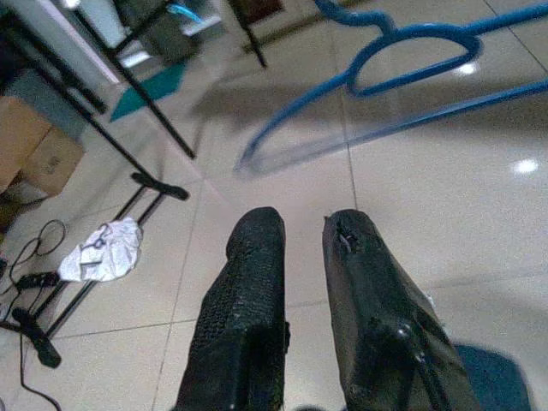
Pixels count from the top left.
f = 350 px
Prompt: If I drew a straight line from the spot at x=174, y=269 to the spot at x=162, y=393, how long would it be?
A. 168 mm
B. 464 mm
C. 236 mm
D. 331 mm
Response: D. 331 mm

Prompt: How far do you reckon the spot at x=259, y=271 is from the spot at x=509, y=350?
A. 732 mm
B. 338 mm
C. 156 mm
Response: A. 732 mm

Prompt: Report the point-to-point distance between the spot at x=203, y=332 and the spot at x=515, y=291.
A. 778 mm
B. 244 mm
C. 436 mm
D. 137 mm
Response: A. 778 mm

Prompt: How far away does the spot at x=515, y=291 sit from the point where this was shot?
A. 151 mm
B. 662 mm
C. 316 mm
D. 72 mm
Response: B. 662 mm

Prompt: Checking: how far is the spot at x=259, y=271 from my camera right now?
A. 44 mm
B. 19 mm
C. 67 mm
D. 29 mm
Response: C. 67 mm

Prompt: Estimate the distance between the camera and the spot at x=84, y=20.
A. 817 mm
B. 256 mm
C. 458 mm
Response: A. 817 mm

